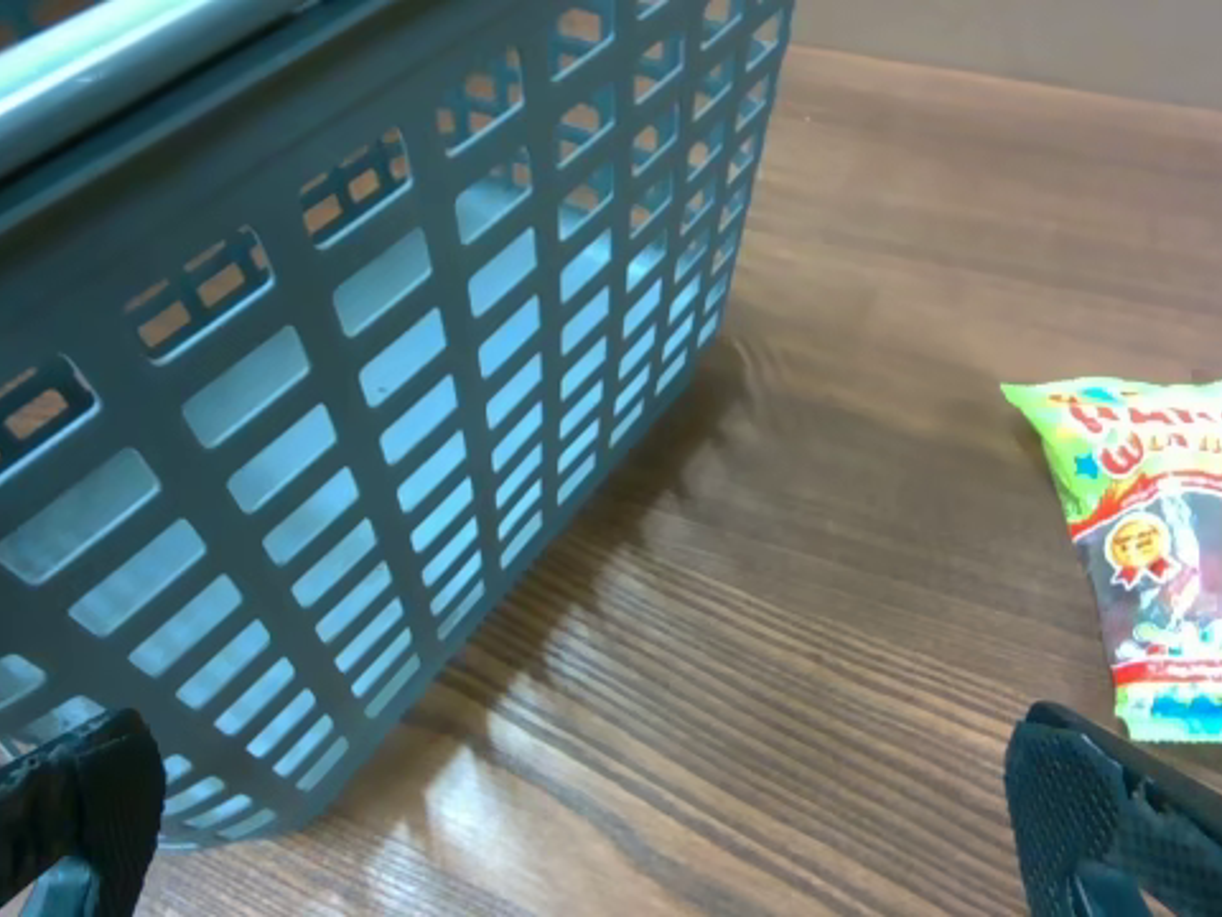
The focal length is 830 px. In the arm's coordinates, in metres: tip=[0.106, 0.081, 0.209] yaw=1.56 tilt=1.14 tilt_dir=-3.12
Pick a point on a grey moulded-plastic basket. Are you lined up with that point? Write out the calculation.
Grey moulded-plastic basket: pixel (342, 436)
Spot straight below the gripper: below the picture
Error right in the picture ≈ -0.058 m
Error up in the picture ≈ 0.086 m
Picture right, in the arm's axes = (cos(yaw), sin(yaw)) = (cos(1.56), sin(1.56)) = (0.011, 1.000)
Picture up, in the arm's axes = (-sin(yaw), cos(yaw)) = (-1.000, 0.011)
Move = error right · picture right + error up · picture up = -0.058 · (0.011, 1.000) + 0.086 · (-1.000, 0.011) = (-0.087, -0.057) m
Goal = tip + move = (0.106, 0.081) + (-0.087, -0.057) = (0.019, 0.024) m
Distance to move = √((-0.087)² + (-0.057)²) = 0.104 m
Lined up (within 0.02 m)? 0.104 ≥ 0.02, so no
